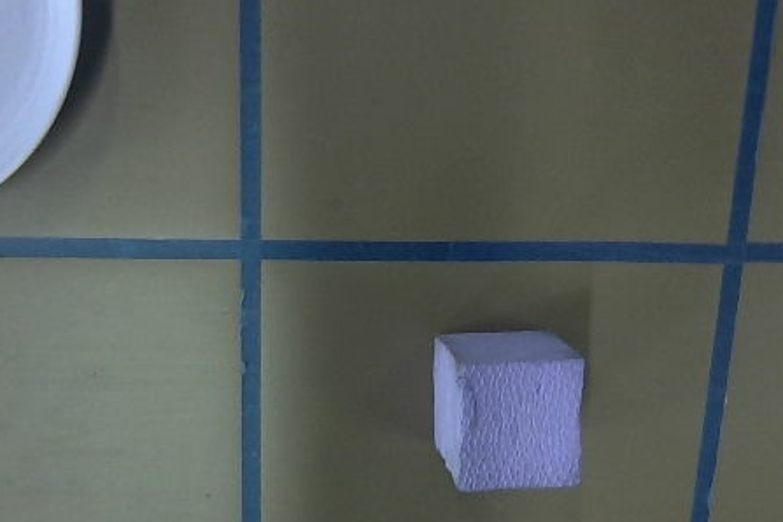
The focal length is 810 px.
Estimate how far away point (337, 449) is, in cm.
41.9
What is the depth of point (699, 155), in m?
0.389
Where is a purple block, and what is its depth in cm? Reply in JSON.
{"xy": [507, 386], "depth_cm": 35.0}
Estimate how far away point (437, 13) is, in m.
0.372
